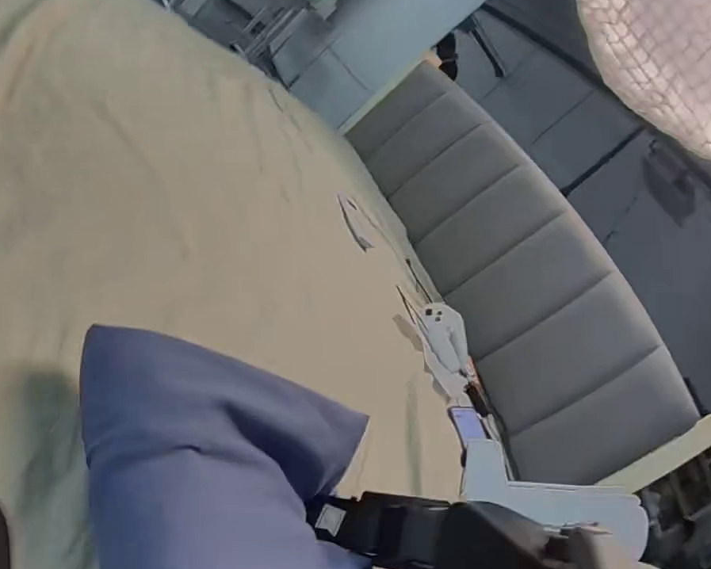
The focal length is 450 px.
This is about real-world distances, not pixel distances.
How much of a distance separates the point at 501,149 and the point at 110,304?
3.151ft

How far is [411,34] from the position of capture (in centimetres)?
285.3

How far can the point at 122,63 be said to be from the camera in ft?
1.592

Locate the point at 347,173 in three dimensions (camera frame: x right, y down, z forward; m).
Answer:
(-0.012, -0.258, 1.041)

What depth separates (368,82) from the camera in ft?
9.786

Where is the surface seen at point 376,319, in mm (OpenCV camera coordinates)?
(30, 49, 634)

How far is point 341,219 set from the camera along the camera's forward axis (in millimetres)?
785

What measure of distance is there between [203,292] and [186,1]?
377.8cm

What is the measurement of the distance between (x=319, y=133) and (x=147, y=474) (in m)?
1.051

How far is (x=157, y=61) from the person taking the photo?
0.586 metres

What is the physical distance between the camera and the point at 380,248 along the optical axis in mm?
865

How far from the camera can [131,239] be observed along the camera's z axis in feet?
1.023

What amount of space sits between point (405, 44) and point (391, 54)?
11.9 cm

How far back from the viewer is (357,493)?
0.368 meters

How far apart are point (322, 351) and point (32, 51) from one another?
0.441m

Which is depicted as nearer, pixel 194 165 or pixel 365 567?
pixel 365 567

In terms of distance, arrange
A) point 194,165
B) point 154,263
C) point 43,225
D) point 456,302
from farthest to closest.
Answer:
point 456,302
point 194,165
point 154,263
point 43,225

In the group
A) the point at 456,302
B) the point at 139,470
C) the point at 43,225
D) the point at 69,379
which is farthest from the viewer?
the point at 456,302

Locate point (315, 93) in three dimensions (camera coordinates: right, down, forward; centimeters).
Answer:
(-25.8, -149.5, 336.0)

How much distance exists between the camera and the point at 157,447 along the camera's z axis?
0.171 m

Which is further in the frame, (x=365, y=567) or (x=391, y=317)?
(x=391, y=317)

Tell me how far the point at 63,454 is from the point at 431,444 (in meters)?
0.459

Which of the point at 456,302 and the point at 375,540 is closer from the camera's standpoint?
the point at 375,540
